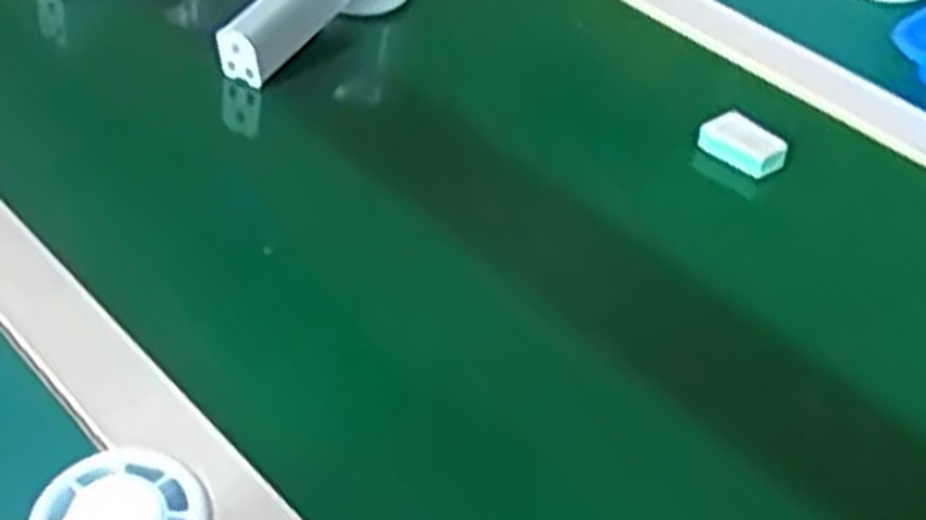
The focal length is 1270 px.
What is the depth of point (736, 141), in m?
0.661
